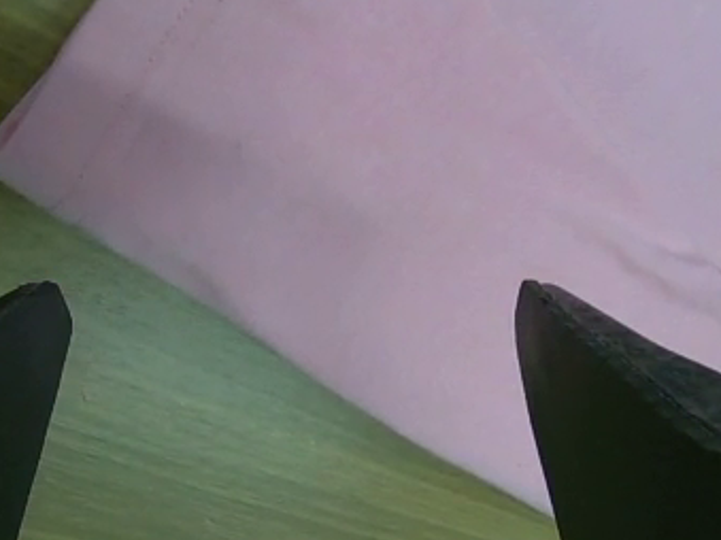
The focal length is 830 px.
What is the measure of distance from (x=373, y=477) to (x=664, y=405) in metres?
0.174

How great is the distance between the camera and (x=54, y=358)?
147 mm

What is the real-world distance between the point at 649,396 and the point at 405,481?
0.176m

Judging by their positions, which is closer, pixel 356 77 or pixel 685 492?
pixel 685 492

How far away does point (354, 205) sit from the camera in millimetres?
223

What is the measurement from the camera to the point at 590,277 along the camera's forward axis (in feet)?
0.891

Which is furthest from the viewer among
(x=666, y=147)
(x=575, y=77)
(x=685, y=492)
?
(x=666, y=147)

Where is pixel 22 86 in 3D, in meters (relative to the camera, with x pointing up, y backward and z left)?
(0.040, -0.175, 0.074)

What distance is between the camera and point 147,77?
18.7cm

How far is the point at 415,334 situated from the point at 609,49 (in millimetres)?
102

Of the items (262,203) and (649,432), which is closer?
(649,432)

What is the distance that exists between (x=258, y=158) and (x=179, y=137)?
0.069 feet

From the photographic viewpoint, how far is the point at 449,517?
0.278m

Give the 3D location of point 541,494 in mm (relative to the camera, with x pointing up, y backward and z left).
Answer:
(-76, -294, -62)

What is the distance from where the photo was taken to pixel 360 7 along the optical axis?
20.5 centimetres

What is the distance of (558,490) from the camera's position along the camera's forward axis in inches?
5.27

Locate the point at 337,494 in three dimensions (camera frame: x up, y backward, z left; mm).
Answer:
(-66, -253, 7)

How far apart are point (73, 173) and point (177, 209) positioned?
0.026m

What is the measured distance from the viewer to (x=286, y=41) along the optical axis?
19.9 cm

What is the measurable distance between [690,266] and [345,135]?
14.4 cm

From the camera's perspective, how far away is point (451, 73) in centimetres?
22.3

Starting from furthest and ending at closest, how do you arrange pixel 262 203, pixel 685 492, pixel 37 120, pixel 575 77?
1. pixel 575 77
2. pixel 262 203
3. pixel 37 120
4. pixel 685 492

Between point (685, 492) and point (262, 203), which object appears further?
point (262, 203)
